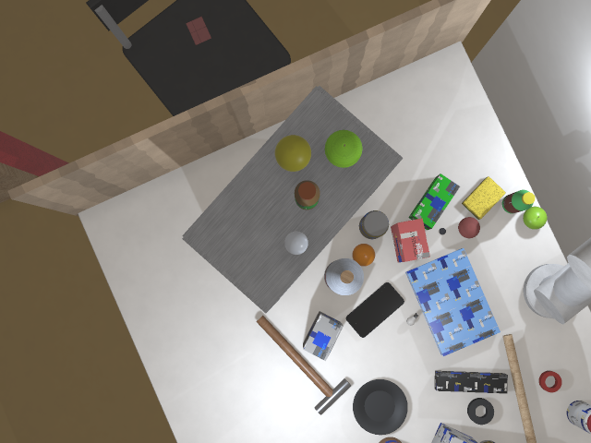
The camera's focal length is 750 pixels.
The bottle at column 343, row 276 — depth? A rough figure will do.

6 feet.

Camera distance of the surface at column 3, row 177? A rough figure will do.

9 feet.

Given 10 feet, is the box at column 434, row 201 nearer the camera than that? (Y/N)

Y.

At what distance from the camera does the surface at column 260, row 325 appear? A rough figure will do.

6 feet.

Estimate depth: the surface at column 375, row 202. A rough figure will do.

7 feet.

